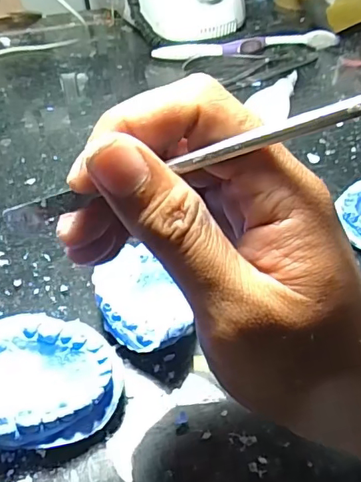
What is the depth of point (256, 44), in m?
0.496
